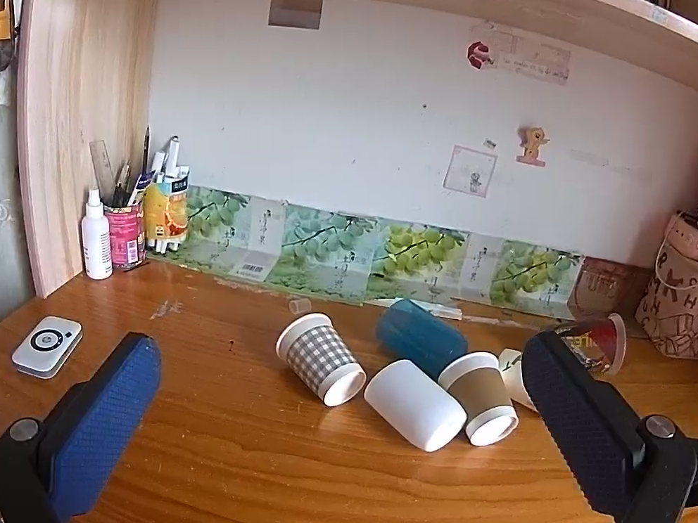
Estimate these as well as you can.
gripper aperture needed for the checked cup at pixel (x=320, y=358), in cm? 6.0 cm
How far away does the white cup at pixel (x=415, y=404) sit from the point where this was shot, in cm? 37.5 cm
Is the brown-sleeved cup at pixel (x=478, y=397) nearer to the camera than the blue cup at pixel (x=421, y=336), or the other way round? the brown-sleeved cup
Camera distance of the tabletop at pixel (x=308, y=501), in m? 0.304 m
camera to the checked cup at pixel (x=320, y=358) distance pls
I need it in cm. 41.8 cm
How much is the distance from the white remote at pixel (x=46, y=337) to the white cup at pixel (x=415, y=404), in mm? 410 mm
